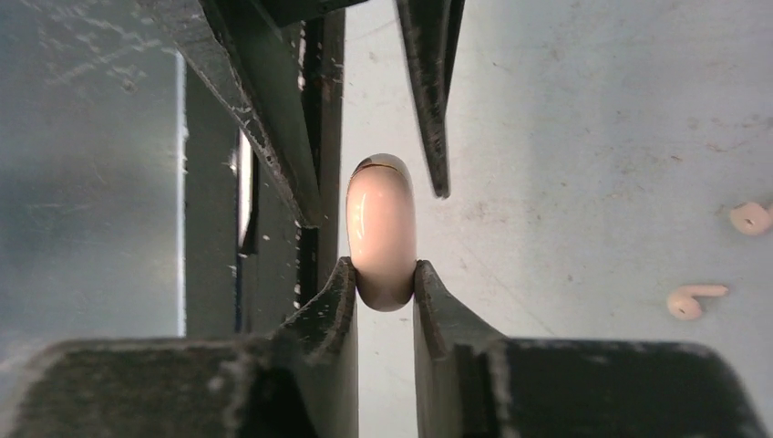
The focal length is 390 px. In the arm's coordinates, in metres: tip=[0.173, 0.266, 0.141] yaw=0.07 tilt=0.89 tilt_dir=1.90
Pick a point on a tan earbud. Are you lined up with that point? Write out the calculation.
Tan earbud: pixel (685, 309)
Going straight down, the gripper lands at: (450, 238)
Gap right in the picture ≈ 0.138 m
Gap up in the picture ≈ -0.039 m
Picture right, in the arm's axes = (cos(yaw), sin(yaw)) = (cos(0.07), sin(0.07)) = (0.998, 0.070)
Picture up, in the arm's axes = (-sin(yaw), cos(yaw)) = (-0.070, 0.998)
Move = gap right × picture right + gap up × picture up = 0.138 × (0.998, 0.070) + (-0.039) × (-0.070, 0.998) = (0.140, -0.029) m
New position = tip + move = (0.173, 0.266) + (0.140, -0.029) = (0.313, 0.237) m
Distance to move = √(0.140² + (-0.029)²) = 0.143 m
Lined up (within 0.02 m)? 0.143 ≥ 0.02, so no
